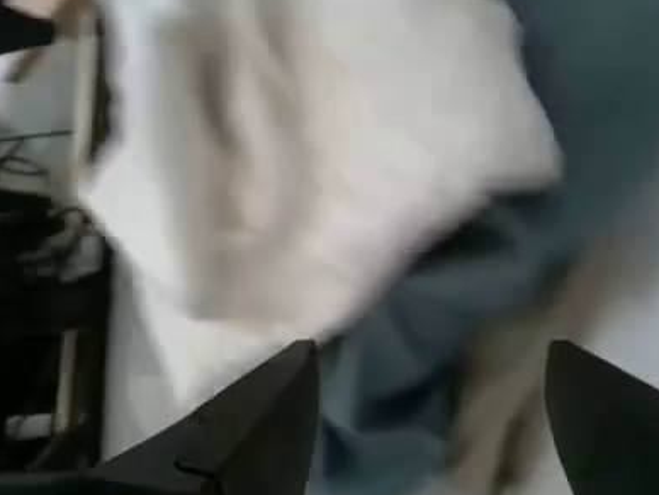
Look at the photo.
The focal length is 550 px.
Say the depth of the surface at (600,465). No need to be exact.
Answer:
roughly 8cm
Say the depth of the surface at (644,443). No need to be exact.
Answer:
roughly 7cm
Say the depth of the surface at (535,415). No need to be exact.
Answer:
roughly 23cm
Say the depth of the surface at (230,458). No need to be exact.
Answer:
roughly 6cm
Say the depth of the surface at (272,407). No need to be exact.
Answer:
roughly 7cm
